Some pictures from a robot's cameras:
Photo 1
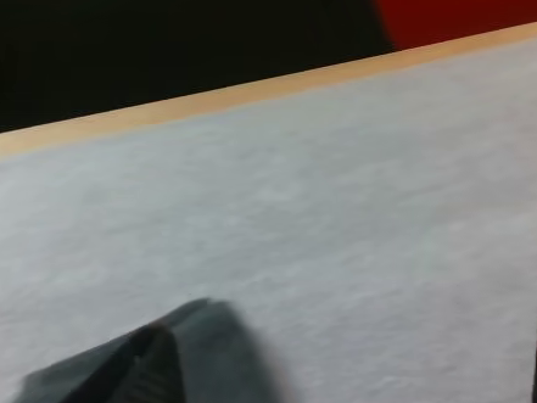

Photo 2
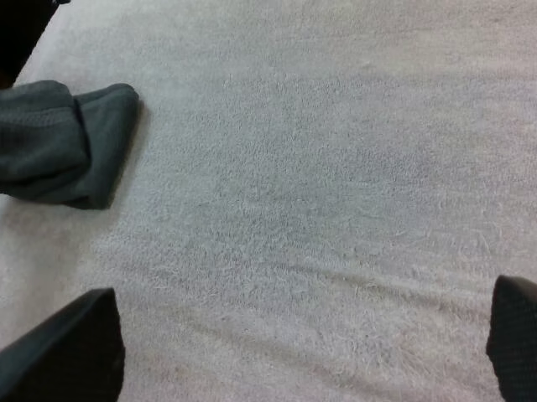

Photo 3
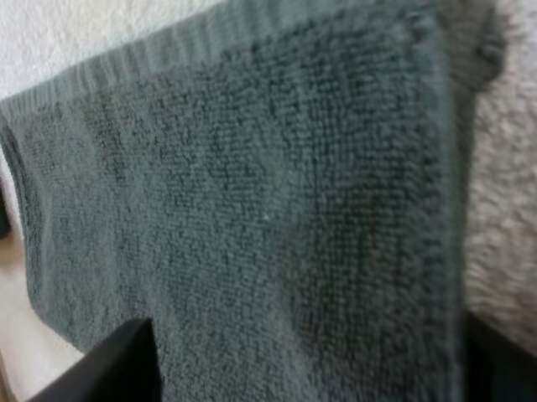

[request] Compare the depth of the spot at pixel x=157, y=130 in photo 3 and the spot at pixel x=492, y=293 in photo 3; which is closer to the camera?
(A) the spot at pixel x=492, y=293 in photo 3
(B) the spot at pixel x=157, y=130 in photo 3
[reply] A
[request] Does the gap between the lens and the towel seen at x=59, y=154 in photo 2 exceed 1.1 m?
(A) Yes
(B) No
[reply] B
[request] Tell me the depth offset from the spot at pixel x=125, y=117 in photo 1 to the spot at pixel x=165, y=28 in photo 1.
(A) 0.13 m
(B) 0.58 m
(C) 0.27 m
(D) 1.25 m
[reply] C
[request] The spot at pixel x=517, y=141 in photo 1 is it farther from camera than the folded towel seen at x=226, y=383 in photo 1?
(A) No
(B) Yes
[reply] B
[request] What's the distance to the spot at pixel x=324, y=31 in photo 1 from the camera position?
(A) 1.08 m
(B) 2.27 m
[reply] A
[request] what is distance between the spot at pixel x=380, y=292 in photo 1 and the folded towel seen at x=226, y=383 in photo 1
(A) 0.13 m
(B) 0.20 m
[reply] A
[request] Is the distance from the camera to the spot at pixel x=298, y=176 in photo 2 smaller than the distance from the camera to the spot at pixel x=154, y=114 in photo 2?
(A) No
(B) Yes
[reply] B
